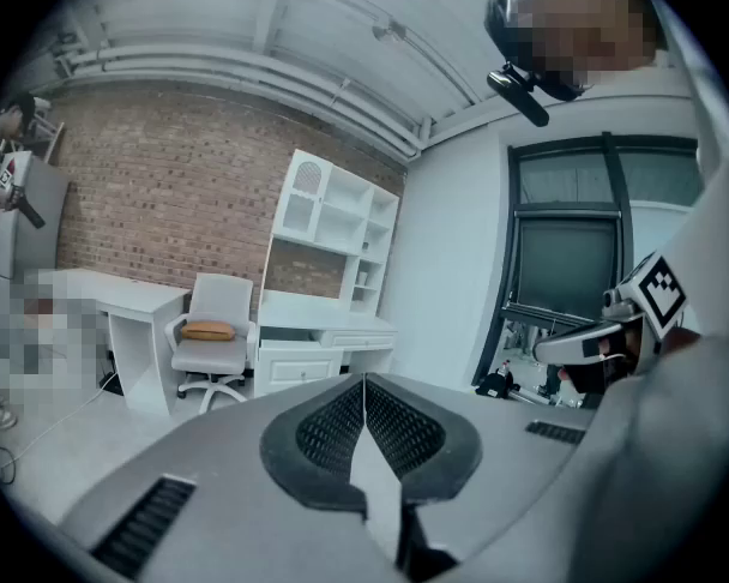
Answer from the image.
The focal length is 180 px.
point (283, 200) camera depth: 106.1 cm
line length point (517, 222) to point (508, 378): 124.8 cm
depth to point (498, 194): 111.7 cm
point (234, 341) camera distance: 111.9 cm
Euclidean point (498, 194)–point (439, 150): 93.3 cm
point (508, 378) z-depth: 116.6 cm
